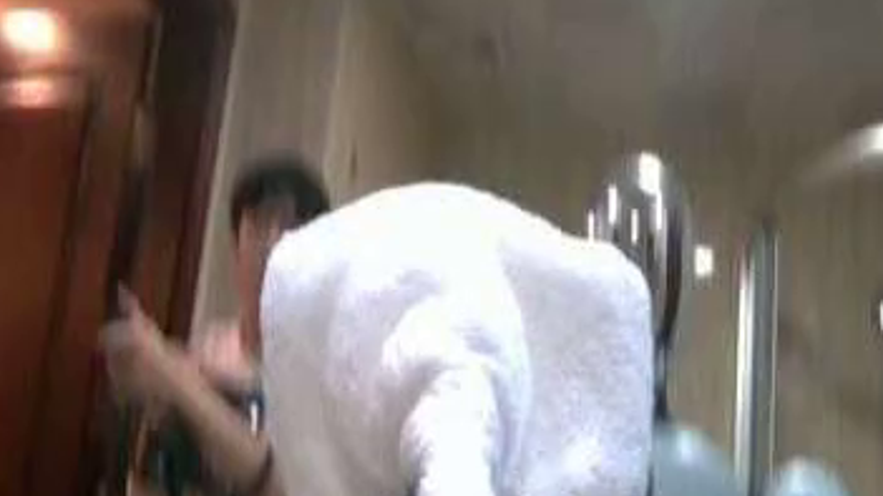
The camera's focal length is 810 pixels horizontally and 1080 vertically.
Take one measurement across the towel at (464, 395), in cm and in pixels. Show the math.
Actual size: about 10.3 cm
Edges: (265, 395), (650, 395)
Apparent size = 650 - 265 = 385 px
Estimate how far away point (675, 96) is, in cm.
252.5
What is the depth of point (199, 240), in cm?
191.6
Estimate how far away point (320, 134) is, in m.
1.962
